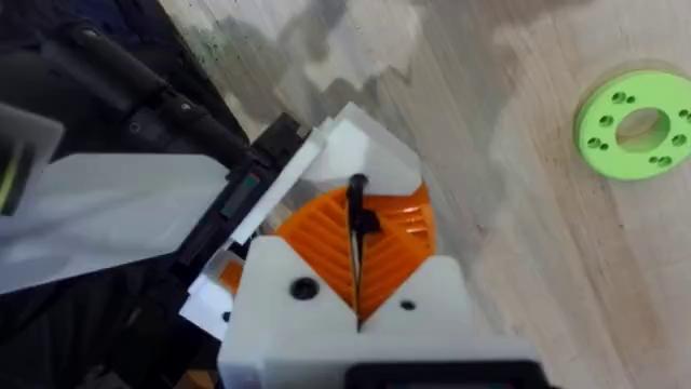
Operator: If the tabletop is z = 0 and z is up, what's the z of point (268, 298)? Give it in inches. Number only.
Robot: 11.0
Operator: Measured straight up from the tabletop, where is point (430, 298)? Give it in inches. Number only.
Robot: 10.4
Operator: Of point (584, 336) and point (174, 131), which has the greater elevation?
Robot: point (174, 131)
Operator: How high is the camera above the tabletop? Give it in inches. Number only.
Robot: 14.0
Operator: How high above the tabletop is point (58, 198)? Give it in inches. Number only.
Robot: 10.0
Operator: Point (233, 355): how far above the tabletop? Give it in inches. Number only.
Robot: 11.7
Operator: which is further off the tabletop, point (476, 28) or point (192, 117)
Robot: point (192, 117)
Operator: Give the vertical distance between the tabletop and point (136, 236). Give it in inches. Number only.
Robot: 8.9
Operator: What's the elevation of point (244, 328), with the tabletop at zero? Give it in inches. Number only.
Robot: 11.4
